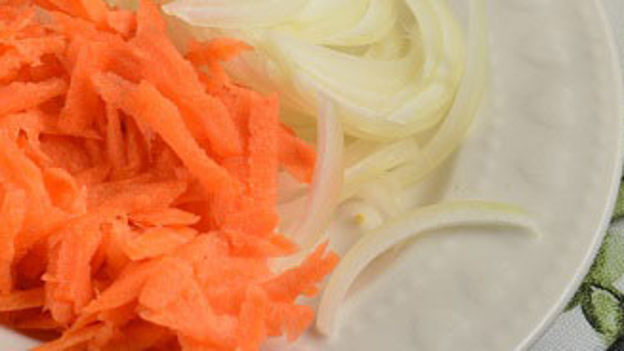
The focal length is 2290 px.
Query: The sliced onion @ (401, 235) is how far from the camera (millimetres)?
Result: 525 millimetres.
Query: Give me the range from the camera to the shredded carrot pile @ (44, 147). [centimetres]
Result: 53.4 centimetres.
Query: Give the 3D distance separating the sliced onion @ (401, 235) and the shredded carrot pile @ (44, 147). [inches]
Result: 3.4 inches.
